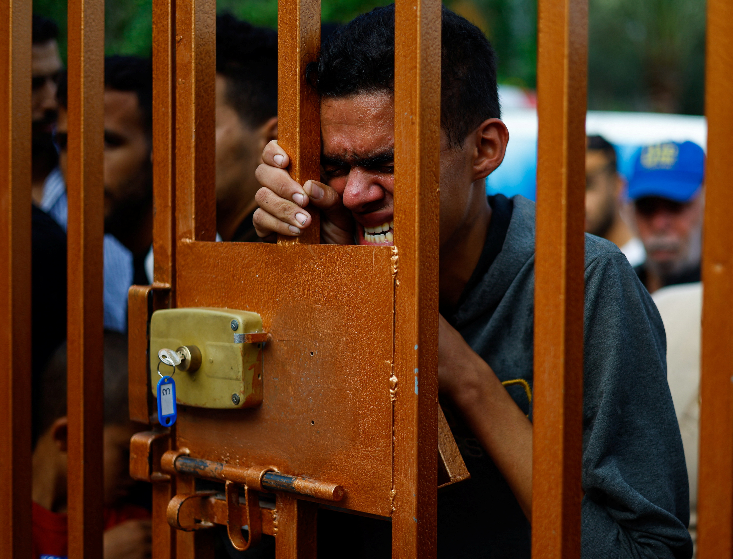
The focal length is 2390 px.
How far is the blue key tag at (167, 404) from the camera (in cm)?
237.8
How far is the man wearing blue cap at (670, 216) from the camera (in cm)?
548.8
